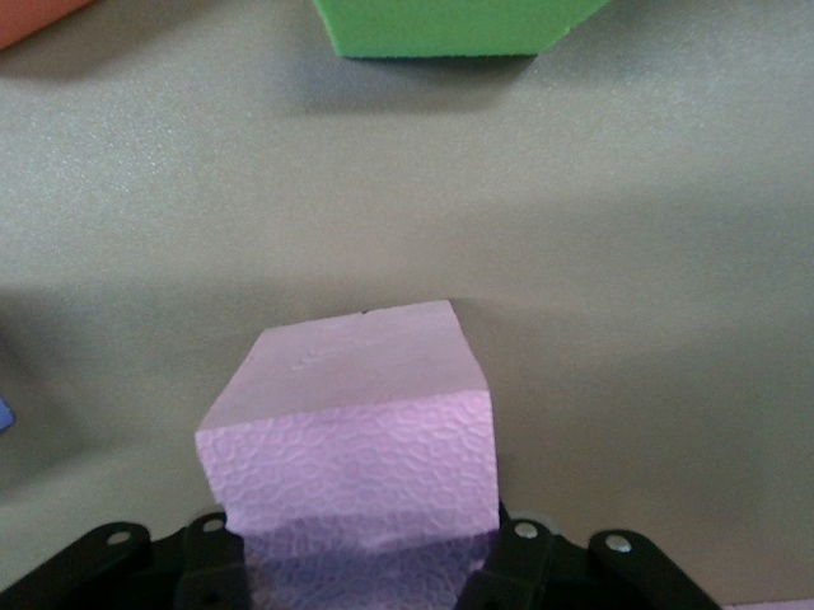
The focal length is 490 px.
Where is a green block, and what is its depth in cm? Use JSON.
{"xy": [444, 26], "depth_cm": 11.5}
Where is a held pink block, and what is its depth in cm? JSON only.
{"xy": [350, 433], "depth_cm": 9.6}
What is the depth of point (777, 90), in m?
0.149
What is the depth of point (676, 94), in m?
0.149
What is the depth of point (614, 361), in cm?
16.8
